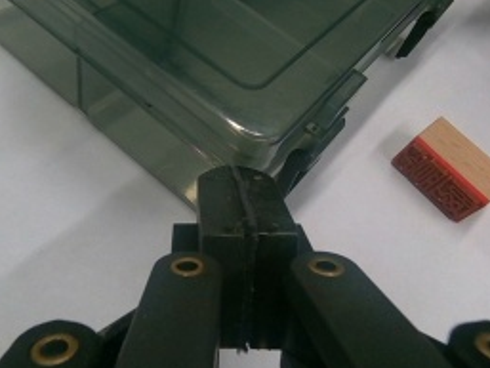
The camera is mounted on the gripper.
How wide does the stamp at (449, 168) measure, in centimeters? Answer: Looks like 3.4 centimeters.
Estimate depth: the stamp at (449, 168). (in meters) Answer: It's 0.153 meters away.
